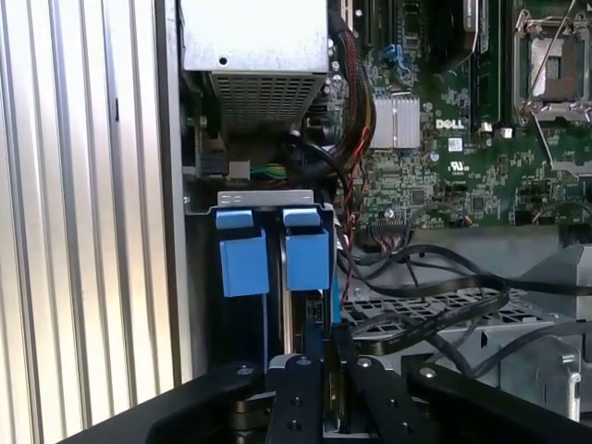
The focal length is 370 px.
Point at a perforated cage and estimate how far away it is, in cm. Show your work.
Location: (255, 101)
Opposite edges: (220, 102), (309, 103)
Size in the image = sqrt((309 - 220)^2 + (103 - 102)^2) = 89 px
Physical size: about 5.0 cm
Distance = focal length * physical size / size in the image = 370 * 5.0 / 89 = 20.8 cm
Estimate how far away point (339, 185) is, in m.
0.27
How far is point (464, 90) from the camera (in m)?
0.32
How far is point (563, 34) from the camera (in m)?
0.33
